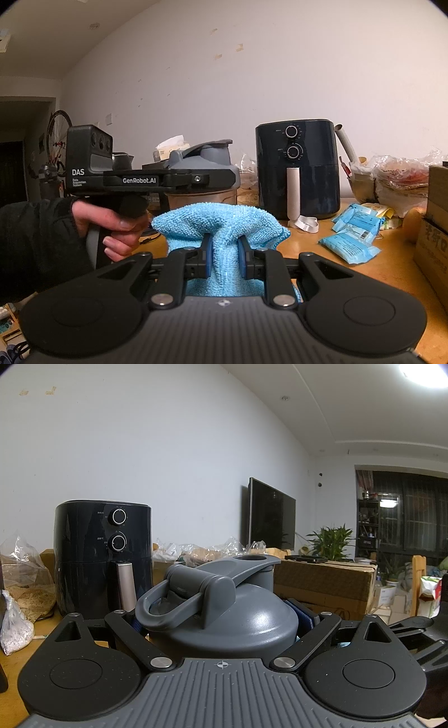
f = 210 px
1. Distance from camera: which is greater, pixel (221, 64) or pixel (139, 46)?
Of pixel (221, 64) and pixel (139, 46), the more remote from the camera is pixel (139, 46).
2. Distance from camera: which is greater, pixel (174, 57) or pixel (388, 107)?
Of pixel (174, 57) and pixel (388, 107), the more remote from the camera is pixel (174, 57).
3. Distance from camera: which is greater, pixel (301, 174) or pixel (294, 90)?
Of pixel (301, 174) and pixel (294, 90), the more remote from the camera is pixel (294, 90).
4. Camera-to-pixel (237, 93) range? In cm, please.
Pixel (237, 93) appears at a camera distance of 105.3 cm.
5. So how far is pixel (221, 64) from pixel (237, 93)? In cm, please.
Measured point to point, pixel (221, 64) and pixel (237, 93) are 22.0 cm apart.
